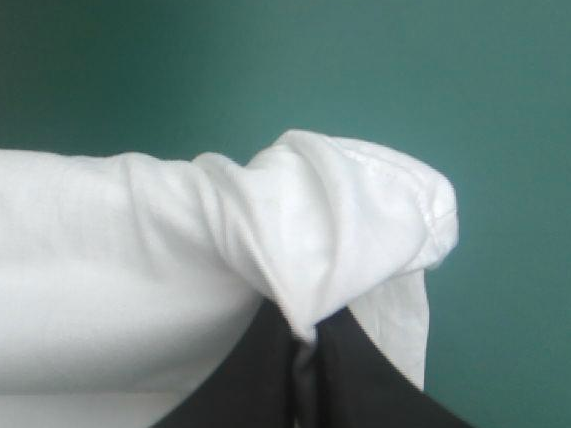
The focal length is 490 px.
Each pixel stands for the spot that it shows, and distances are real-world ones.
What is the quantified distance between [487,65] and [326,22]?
73mm

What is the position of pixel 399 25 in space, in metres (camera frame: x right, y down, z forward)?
(0.051, -0.084, 0.216)

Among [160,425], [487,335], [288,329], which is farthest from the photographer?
[487,335]

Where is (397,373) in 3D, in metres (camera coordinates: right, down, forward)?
(0.018, 0.026, 0.081)

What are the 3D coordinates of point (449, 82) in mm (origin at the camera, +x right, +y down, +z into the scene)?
(71, -57, 211)

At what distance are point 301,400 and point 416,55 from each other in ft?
0.542

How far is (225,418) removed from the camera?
69mm

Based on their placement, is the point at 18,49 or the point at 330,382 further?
the point at 18,49

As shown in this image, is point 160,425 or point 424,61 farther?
point 424,61

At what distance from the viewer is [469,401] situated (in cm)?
19.3

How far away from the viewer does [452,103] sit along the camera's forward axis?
21.0 cm

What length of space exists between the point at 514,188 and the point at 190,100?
0.142m

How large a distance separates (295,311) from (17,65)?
0.189 m

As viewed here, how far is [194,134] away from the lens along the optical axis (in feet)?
0.699

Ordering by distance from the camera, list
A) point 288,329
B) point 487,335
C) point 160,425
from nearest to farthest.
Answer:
point 160,425
point 288,329
point 487,335

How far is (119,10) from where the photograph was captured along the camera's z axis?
22.3 cm

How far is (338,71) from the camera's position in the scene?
21.4 centimetres

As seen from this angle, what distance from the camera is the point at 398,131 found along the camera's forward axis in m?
0.209

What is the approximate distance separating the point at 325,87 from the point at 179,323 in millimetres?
131

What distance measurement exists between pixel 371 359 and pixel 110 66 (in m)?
0.185

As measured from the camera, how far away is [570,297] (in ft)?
0.646

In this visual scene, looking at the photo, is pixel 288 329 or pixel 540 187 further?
pixel 540 187

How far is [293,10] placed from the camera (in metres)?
0.219
